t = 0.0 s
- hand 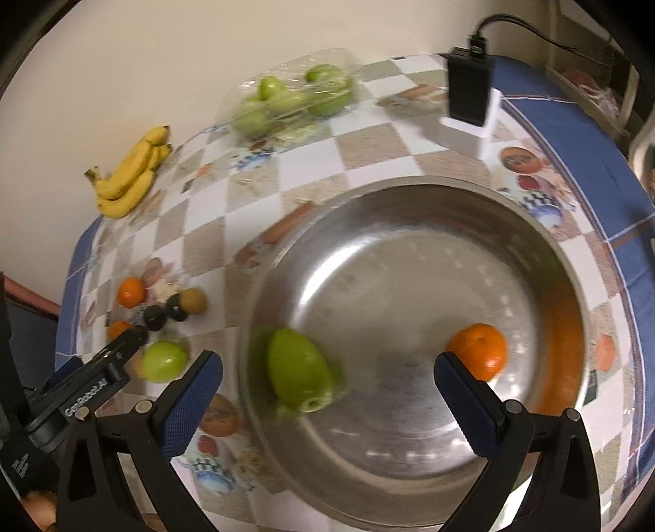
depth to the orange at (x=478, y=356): 0.11 m
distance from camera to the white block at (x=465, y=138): 0.17 m
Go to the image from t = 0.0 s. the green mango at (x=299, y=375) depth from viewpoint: 0.14 m
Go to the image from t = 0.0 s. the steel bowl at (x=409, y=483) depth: 0.12 m
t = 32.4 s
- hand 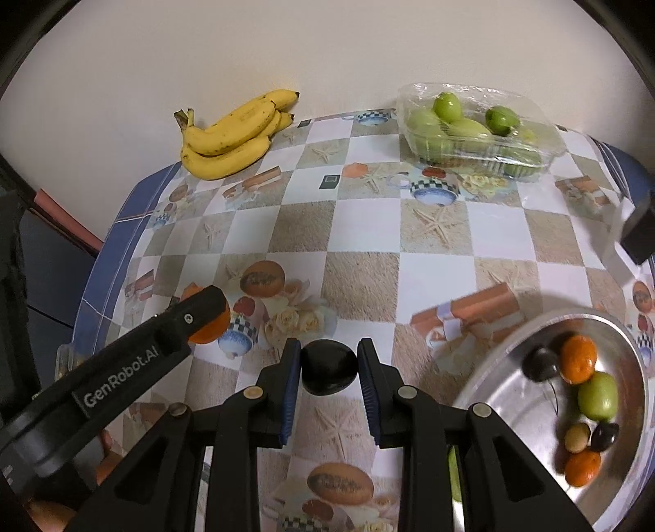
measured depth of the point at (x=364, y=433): 0.16 m
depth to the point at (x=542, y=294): 0.16 m
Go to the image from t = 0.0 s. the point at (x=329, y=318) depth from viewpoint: 0.18 m
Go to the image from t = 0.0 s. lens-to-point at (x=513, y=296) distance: 0.14 m
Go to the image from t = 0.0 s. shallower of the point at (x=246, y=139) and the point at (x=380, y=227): the point at (x=380, y=227)
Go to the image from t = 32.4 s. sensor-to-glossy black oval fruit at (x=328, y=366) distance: 0.11 m
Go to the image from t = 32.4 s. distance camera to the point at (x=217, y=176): 0.35 m
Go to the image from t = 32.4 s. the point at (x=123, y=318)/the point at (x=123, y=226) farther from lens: the point at (x=123, y=226)
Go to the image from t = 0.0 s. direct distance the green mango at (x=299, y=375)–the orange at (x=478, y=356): 0.10 m
